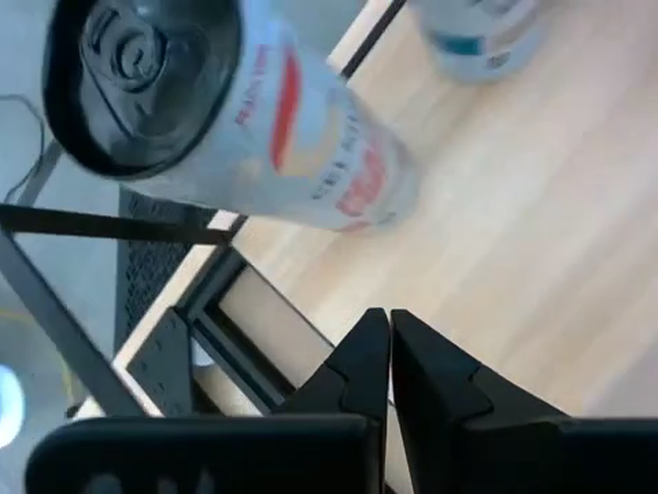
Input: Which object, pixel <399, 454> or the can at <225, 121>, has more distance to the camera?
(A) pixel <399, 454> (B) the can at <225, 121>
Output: (A)
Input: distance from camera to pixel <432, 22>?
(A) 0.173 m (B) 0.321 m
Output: (A)
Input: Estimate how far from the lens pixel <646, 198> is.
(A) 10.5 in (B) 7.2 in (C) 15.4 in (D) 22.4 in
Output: (B)
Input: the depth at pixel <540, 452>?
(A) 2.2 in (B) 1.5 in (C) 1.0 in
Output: (B)
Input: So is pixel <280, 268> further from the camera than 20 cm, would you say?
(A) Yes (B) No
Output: (A)
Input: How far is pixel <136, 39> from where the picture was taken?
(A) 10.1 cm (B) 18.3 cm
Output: (A)
